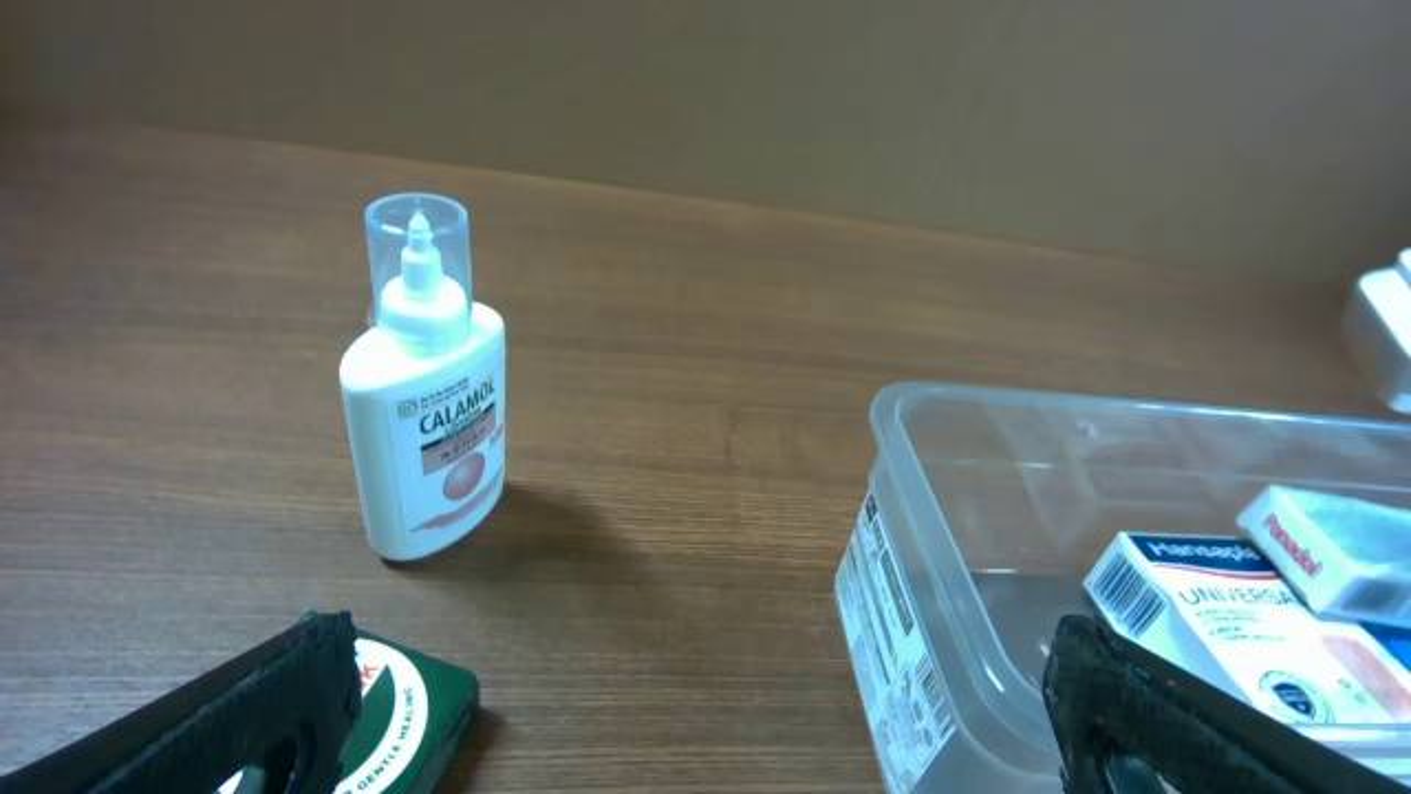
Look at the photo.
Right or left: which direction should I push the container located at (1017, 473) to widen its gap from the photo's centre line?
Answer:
right
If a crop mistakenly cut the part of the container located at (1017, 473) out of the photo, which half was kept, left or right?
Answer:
left
